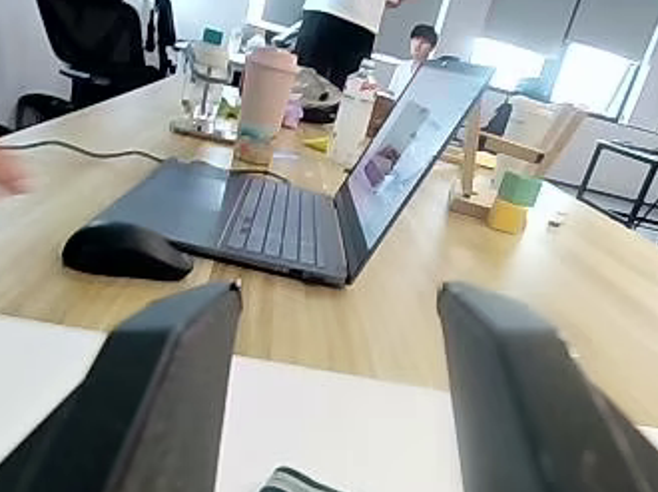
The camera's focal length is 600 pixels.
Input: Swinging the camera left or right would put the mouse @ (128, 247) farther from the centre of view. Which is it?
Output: right
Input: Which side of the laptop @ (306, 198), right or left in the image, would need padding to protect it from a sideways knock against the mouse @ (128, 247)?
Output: left
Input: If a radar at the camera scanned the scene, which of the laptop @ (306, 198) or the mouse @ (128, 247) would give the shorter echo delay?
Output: the mouse
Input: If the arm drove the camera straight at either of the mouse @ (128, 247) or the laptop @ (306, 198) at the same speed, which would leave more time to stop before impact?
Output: the laptop
